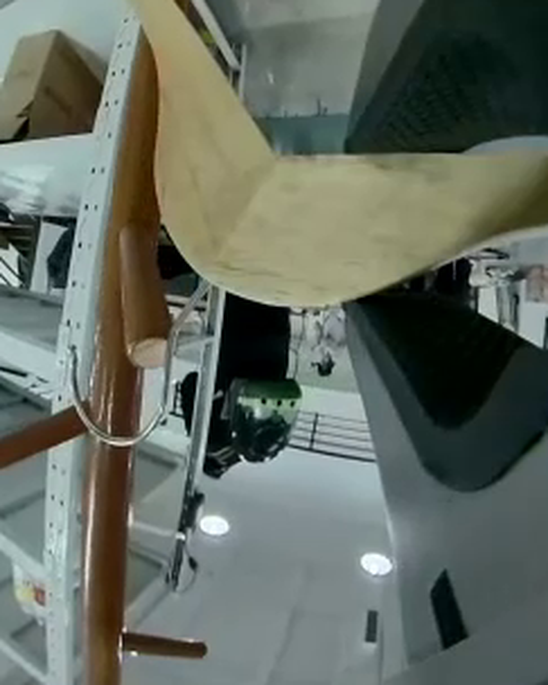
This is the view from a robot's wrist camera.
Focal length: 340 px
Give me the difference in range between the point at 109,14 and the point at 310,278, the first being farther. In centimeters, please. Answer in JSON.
{"value_cm": 39.8}
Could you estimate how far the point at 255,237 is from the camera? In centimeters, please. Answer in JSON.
{"value_cm": 9.6}
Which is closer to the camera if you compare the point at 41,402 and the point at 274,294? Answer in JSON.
{"value": "point at 274,294"}
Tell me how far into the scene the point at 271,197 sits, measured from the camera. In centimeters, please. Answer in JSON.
{"value_cm": 9.3}
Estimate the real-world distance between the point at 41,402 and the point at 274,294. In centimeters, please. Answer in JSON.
{"value_cm": 159.3}
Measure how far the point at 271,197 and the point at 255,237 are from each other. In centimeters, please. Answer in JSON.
{"value_cm": 1.3}
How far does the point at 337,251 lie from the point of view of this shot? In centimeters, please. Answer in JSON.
{"value_cm": 9.7}
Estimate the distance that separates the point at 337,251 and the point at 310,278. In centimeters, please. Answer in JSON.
{"value_cm": 1.1}
